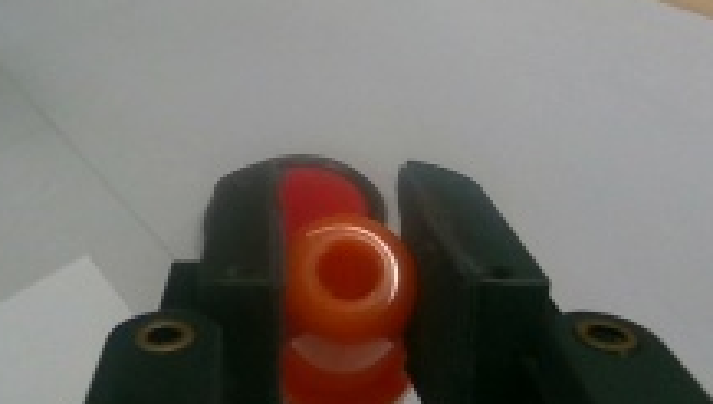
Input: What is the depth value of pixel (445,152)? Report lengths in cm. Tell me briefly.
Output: About 31.2 cm.
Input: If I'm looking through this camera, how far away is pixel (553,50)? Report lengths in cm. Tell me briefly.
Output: 36.8 cm.
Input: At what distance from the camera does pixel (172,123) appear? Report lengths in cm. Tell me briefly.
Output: That's 33.5 cm.
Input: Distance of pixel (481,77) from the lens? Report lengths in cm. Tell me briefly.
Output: The depth is 35.4 cm.
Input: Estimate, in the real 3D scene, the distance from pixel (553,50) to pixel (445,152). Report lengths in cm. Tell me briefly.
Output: ~9.9 cm
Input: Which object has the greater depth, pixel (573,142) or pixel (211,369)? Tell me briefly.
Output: Pixel (573,142), by depth.
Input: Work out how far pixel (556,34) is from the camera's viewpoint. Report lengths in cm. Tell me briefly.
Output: I'd say 38.0 cm.
